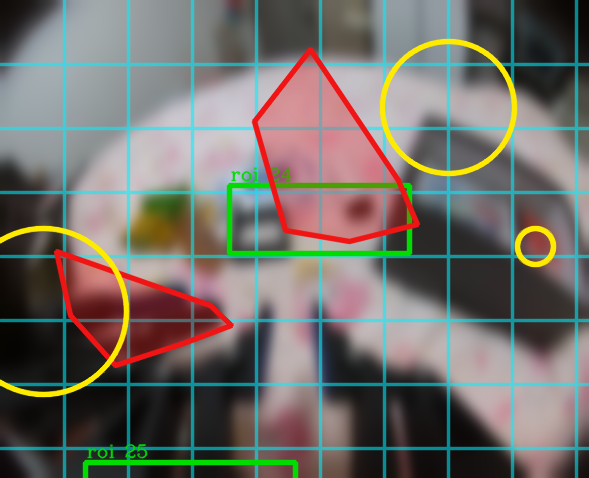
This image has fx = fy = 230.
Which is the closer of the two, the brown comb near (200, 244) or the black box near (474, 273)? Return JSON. {"value": "black box"}
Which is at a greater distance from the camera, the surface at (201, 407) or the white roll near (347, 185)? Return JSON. {"value": "white roll near (347, 185)"}
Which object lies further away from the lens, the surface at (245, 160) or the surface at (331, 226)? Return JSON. {"value": "surface at (245, 160)"}
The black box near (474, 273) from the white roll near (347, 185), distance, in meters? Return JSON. {"value_m": 0.183}
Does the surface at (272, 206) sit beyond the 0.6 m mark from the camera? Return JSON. {"value": false}
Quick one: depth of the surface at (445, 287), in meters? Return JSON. {"value_m": 0.190}
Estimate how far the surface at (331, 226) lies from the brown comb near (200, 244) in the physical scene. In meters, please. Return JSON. {"value_m": 0.168}
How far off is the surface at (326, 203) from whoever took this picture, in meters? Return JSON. {"value_m": 0.300}
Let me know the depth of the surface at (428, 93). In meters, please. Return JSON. {"value_m": 0.577}
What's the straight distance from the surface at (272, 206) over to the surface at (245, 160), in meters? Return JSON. {"value_m": 0.157}
